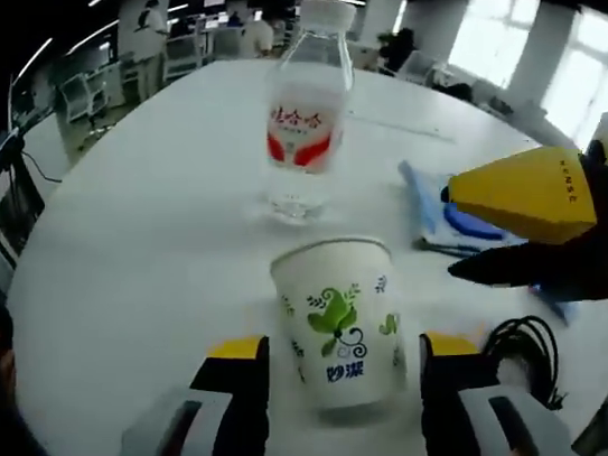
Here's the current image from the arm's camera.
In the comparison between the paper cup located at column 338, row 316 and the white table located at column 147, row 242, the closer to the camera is the paper cup.
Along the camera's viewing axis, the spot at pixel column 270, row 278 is 17.5 cm out.
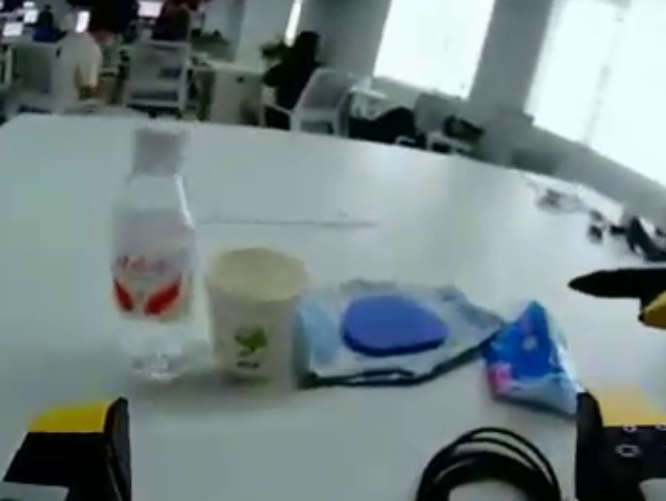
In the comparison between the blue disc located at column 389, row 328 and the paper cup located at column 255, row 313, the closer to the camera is the paper cup.
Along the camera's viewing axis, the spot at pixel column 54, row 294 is 30.6 cm out.
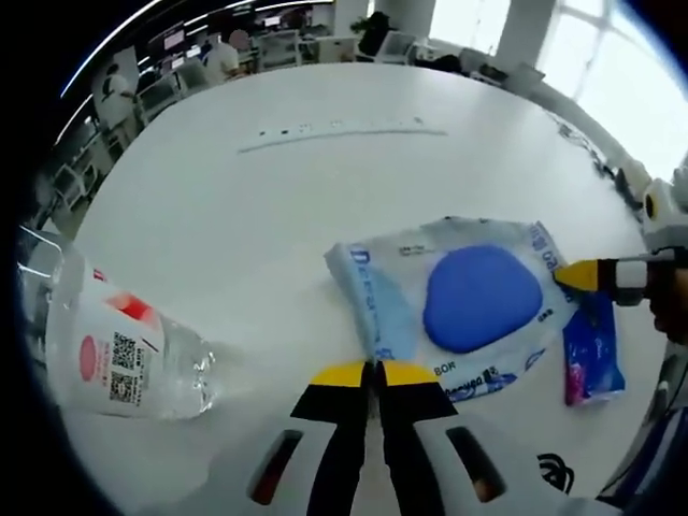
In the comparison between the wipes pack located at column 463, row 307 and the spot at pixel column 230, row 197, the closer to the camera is the wipes pack located at column 463, row 307.
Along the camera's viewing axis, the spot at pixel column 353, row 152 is 23.7 cm out.
